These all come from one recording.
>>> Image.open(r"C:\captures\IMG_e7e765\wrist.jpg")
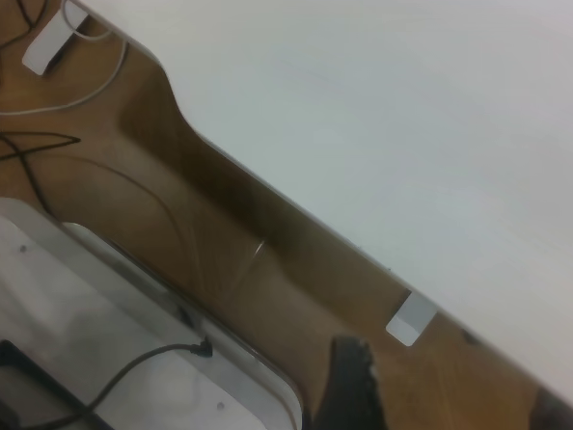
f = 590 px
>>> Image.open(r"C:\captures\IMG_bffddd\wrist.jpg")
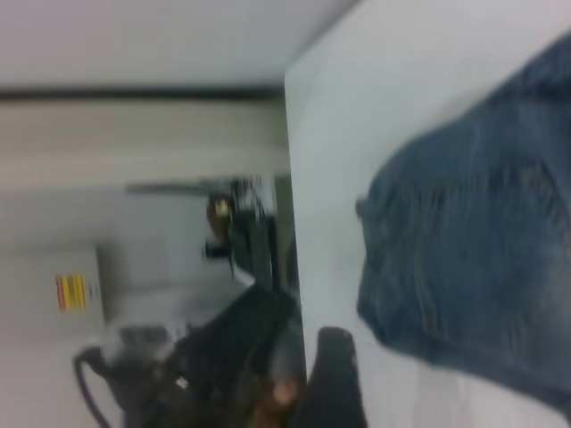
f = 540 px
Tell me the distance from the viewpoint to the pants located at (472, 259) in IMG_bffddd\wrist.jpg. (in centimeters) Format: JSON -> {"estimate_cm": 36.0}
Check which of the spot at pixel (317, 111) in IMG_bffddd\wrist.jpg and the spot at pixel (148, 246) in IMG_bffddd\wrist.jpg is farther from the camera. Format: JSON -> {"estimate": "spot at pixel (148, 246) in IMG_bffddd\\wrist.jpg"}
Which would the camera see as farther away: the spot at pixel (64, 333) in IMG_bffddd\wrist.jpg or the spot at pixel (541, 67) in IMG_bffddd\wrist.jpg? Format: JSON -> {"estimate": "spot at pixel (64, 333) in IMG_bffddd\\wrist.jpg"}
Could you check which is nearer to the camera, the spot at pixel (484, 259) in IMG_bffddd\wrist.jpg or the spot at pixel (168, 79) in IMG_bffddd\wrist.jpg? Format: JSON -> {"estimate": "spot at pixel (484, 259) in IMG_bffddd\\wrist.jpg"}
